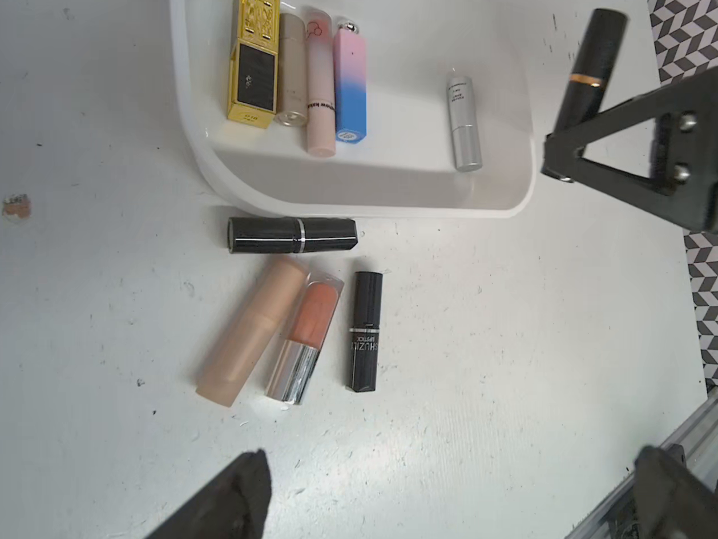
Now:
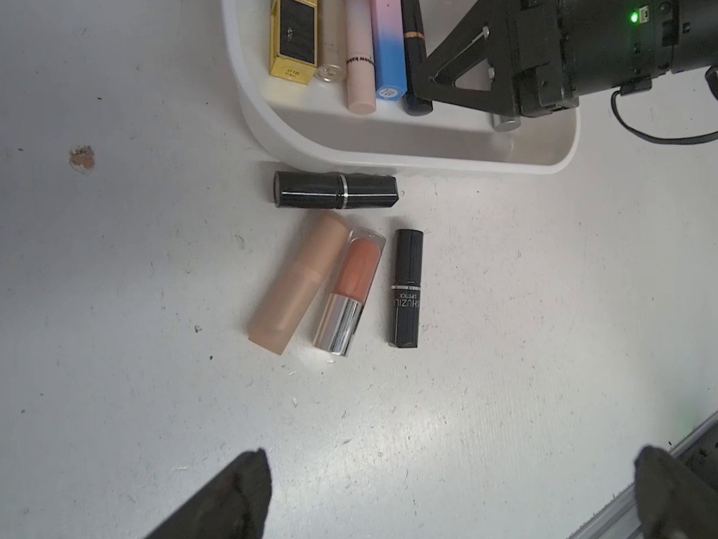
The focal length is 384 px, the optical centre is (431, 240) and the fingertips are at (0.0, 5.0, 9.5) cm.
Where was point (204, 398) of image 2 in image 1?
[145, 456]
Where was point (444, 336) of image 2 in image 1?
[404, 375]
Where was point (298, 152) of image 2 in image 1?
[251, 203]
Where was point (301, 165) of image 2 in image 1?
[256, 211]
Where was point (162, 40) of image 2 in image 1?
[111, 86]
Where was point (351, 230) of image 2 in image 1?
[308, 275]
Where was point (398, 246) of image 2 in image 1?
[357, 288]
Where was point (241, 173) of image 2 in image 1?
[193, 219]
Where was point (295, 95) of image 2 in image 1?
[253, 139]
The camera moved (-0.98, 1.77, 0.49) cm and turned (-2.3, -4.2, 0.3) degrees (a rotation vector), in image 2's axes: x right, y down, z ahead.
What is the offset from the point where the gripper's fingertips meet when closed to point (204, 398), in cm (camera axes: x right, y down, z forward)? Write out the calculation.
Match in image 1: (145, 456)
Lens distortion: small, but non-square pixels can throw off triangulation
Depth by eye ≈ 21.1 cm
Right of the camera ≈ -12.6 cm
Down from the camera ≈ 8.2 cm
Offset = (right, down, depth) − fingertips = (-12.6, 8.2, 21.1) − (0.0, 5.0, 9.5) = (-12.6, 3.2, 11.6) cm
Between the fingers? no
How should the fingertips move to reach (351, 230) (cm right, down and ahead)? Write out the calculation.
Match in image 1: (308, 275)
Lens distortion: small, but non-square pixels can throw off triangulation
Depth by eye ≈ 26.6 cm
Right of the camera = (x − centre x) × depth ÷ focal length = (351 − 431) × 26.6 ÷ 384 = -5.5 cm
Down from the camera = (y − centre y) × depth ÷ focal length = (230 − 240) × 26.6 ÷ 384 = -0.7 cm
Offset = (right, down, depth) − fingertips = (-5.5, -0.7, 26.6) − (0.0, 5.0, 9.5) = (-5.5, -5.7, 17.1) cm
Between the fingers? no
